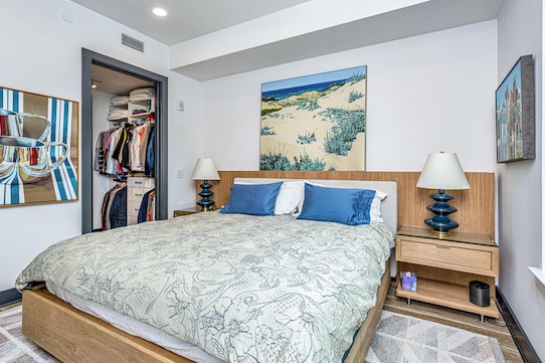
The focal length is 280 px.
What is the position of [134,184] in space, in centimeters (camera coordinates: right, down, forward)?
(-210, 4, 432)

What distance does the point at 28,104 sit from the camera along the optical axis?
246 cm

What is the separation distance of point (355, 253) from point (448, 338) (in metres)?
0.95

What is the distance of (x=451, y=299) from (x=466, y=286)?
41 cm

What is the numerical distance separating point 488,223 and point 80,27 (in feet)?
13.9

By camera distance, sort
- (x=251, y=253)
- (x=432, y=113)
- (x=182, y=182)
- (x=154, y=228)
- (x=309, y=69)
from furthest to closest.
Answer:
(x=182, y=182) → (x=309, y=69) → (x=432, y=113) → (x=154, y=228) → (x=251, y=253)

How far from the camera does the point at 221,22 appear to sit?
306 centimetres

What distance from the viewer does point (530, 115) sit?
155 cm

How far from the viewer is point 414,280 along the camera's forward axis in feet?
7.75

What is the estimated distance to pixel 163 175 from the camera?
365 centimetres

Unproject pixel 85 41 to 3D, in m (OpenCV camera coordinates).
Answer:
(-1.88, -1.41, 2.84)

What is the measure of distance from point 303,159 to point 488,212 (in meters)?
1.83

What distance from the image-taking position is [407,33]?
2.64 meters

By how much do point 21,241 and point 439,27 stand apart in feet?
13.7

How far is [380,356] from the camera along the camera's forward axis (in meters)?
1.67

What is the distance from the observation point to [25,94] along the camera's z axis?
2.44 meters

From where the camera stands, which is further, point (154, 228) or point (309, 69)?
point (309, 69)

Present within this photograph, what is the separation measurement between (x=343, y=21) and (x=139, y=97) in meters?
3.16

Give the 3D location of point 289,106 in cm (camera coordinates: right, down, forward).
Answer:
(20, -92, 338)

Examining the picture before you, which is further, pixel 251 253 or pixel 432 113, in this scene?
pixel 432 113

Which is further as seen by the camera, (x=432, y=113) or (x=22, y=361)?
(x=432, y=113)

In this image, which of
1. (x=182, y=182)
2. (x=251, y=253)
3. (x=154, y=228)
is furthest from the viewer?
(x=182, y=182)

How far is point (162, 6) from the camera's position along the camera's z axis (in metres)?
2.77
